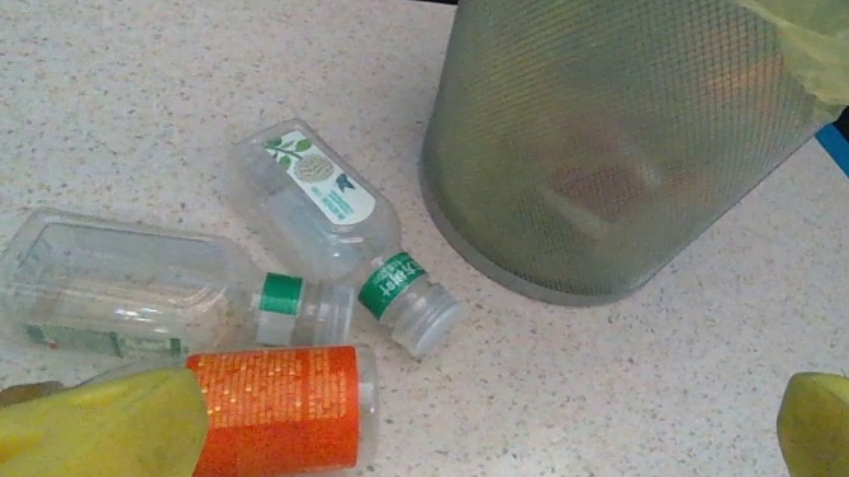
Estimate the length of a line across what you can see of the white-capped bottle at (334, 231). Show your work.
True size ≈ 16.5 cm
Edge pixels: (241, 143), (444, 334)
Apparent size = √((444 - 241)² + (334 - 143)²) = 279 px
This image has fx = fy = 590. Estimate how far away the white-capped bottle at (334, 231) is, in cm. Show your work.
Distance from the camera = focal length · true size / apparent size = 590 · 16.5 / 279 = 34.9 cm
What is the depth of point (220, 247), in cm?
30.1
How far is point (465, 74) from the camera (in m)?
0.353
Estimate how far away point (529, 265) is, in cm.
38.3
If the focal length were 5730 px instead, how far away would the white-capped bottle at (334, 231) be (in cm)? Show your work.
Distance from the camera = focal length · true size / apparent size = 5730 · 16.5 / 279 = 338.9 cm
